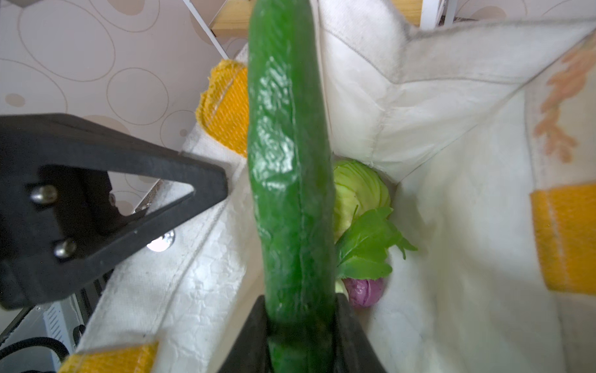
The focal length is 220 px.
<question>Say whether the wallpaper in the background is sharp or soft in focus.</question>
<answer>Slightly soft</answer>
<question>Looking at this photo, is point x=120, y=287 or the pale green cabbage seen at x=358, y=187 farther from where the picture was taken?</question>
<answer>The pale green cabbage seen at x=358, y=187</answer>
<question>What depth does the camera see the green cucumber seen at x=287, y=158 at? No need to be exact. Write numbers in words.</question>
<answer>Sixty millimetres</answer>
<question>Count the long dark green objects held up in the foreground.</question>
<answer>Just one</answer>
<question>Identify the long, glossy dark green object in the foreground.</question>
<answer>It looks like a cucumber.</answer>
<question>Need depth of the small purple vegetable seen at x=365, y=291 from the camera. No need to be exact. Write numbers in words.</question>
<answer>One hundred ninety-seven millimetres</answer>
